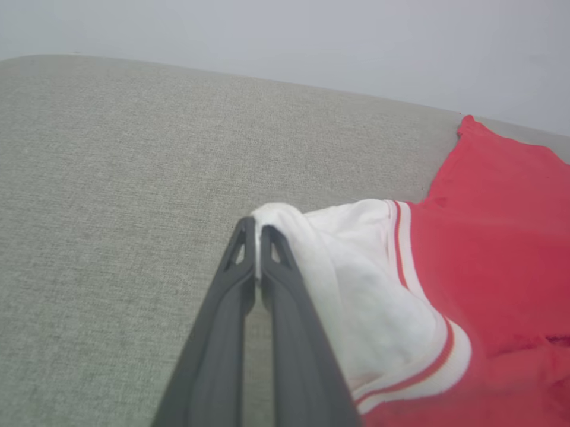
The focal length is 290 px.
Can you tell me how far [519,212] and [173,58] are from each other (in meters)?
0.611

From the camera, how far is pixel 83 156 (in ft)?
0.708

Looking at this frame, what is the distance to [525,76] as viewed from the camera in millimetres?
605

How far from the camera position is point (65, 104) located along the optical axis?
0.874ft

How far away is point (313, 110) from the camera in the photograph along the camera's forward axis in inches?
13.49

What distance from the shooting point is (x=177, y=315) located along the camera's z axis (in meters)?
0.153

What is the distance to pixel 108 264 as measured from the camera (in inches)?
6.42

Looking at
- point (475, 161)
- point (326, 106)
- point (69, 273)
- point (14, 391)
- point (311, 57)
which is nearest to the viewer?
point (14, 391)

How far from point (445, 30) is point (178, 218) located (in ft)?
2.045

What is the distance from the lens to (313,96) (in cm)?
37.7

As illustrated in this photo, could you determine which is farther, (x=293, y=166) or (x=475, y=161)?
(x=475, y=161)

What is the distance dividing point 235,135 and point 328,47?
0.405 metres

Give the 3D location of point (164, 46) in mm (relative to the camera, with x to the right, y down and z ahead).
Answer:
(-238, -330, 543)

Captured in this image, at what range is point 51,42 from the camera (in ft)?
1.745

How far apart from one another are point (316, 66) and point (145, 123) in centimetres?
43.2

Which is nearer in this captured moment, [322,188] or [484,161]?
[322,188]

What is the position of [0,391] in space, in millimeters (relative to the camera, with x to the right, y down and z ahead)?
(-127, 80, 118)

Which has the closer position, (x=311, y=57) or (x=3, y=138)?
(x=3, y=138)

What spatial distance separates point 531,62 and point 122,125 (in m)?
0.771

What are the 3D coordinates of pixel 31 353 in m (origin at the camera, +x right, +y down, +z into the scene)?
(-0.120, 0.067, 0.129)

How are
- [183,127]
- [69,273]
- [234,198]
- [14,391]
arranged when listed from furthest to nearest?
[183,127] → [234,198] → [69,273] → [14,391]

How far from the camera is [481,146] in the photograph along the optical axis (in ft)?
1.128

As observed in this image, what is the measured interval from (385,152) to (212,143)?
0.553 ft
